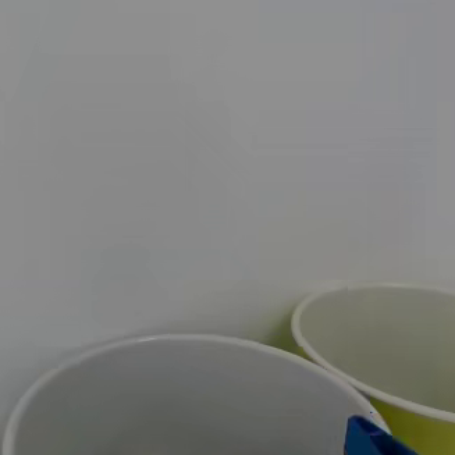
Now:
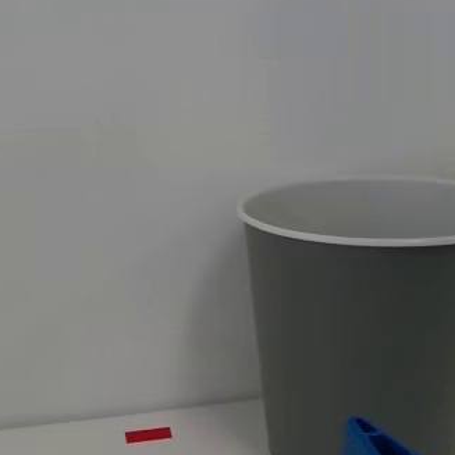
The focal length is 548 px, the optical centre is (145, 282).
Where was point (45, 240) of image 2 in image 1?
out of view
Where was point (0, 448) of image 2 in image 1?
out of view
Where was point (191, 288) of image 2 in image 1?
out of view
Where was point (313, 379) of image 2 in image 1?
out of view
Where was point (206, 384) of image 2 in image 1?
out of view
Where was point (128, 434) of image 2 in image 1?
out of view
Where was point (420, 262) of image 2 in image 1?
out of view
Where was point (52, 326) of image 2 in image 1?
out of view
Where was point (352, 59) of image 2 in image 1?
[154, 192]
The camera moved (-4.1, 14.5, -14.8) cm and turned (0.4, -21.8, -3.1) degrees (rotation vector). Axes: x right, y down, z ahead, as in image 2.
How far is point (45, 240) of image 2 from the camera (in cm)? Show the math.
In image 1: out of view, so can't triangulate
Estimated depth ≈ 50.9 cm
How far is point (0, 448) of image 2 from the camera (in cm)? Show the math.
In image 1: out of view, so can't triangulate
Estimated depth ≈ 54.3 cm
